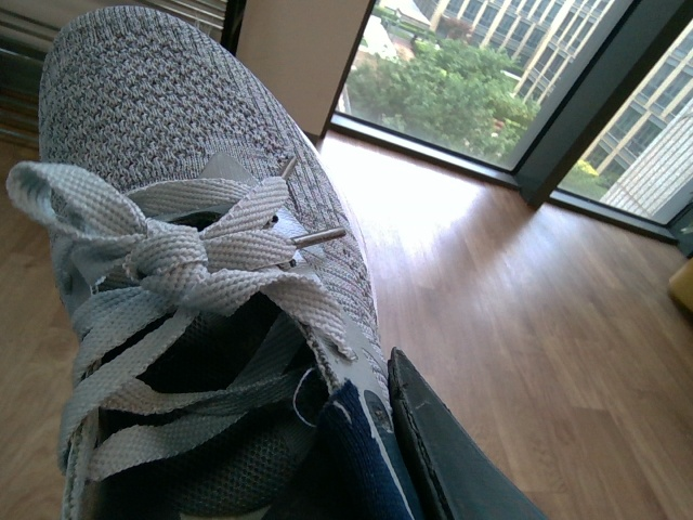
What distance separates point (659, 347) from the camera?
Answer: 1.232 meters
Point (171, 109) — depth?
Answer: 0.124 meters
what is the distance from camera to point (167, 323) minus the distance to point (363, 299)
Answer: -0.027 meters
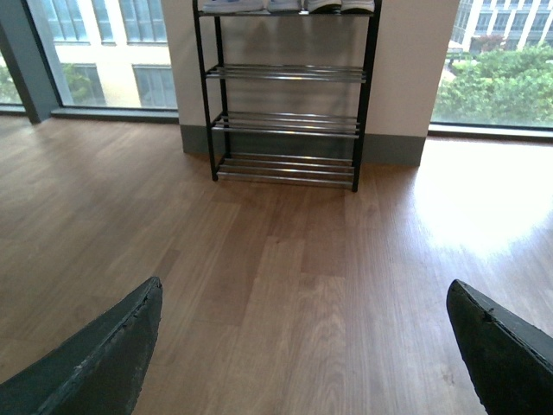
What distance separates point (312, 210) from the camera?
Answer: 1.048 meters
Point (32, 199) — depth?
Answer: 1.116 meters
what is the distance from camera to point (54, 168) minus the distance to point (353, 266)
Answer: 0.456 meters
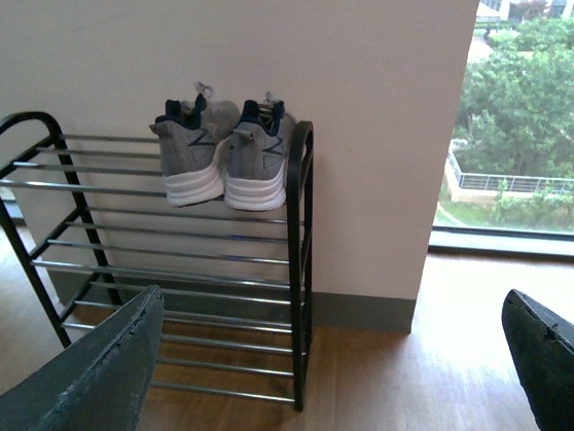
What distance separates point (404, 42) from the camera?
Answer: 0.543 meters
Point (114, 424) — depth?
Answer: 0.080 meters
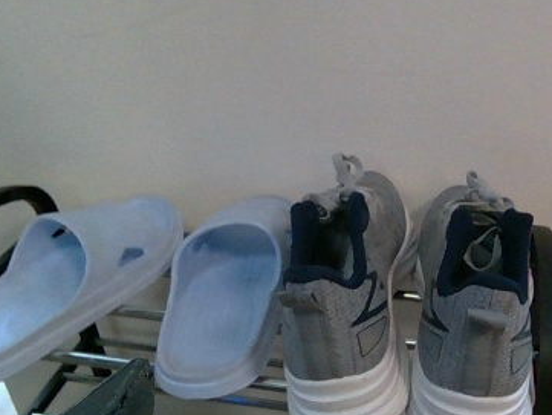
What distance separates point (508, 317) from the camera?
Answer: 0.345 meters
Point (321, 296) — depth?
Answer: 0.374 meters
